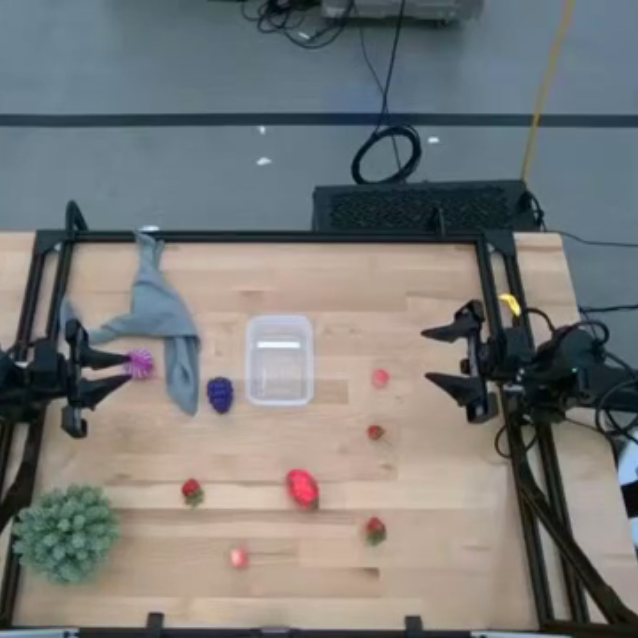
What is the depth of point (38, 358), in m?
0.784
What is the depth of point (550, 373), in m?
0.811
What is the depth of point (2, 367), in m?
0.783
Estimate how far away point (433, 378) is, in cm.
81.8
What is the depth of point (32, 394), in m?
0.834
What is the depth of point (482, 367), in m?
0.830
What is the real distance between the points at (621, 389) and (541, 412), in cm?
11.8
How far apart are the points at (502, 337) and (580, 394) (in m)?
0.169
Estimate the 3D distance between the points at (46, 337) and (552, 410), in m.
0.788
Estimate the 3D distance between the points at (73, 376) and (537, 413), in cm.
73.7
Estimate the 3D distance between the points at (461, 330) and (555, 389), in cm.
17.5
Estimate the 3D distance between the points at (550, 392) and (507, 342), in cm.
15.7
